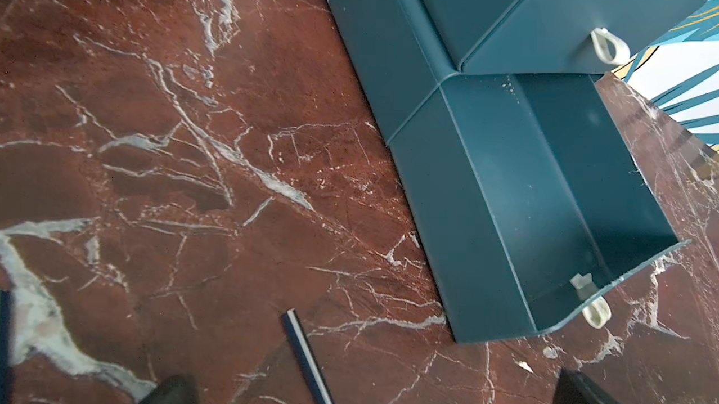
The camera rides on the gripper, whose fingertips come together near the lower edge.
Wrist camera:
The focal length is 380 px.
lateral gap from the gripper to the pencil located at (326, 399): Left: 22 mm
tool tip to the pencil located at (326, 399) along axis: 46 mm
